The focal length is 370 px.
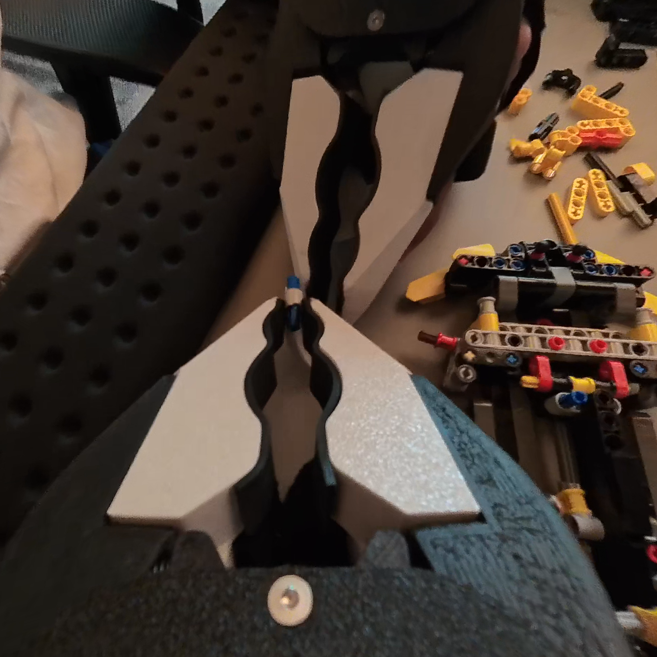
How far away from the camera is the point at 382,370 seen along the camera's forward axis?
0.098m

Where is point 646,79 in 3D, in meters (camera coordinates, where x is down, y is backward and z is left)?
(-0.168, -0.280, -0.212)

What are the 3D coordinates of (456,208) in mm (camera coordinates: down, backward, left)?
(-69, -225, -72)

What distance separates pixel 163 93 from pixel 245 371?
21.4 cm

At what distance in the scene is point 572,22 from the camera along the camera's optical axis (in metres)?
0.306

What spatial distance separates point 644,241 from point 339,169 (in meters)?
0.177

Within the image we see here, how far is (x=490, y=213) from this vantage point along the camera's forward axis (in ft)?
0.736

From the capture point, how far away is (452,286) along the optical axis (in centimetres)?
18.4

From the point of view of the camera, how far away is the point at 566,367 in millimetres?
167

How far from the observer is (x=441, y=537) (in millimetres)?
61

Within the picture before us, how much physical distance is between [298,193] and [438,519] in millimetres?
131

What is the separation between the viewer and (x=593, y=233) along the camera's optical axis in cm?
22.2

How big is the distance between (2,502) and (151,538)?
0.390 feet

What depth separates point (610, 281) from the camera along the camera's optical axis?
18.2 cm

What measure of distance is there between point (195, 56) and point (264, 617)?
11.65 inches

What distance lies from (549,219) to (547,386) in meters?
0.116

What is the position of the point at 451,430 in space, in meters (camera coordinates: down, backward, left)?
(0.022, -0.082, -0.026)

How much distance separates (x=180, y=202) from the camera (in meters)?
0.188
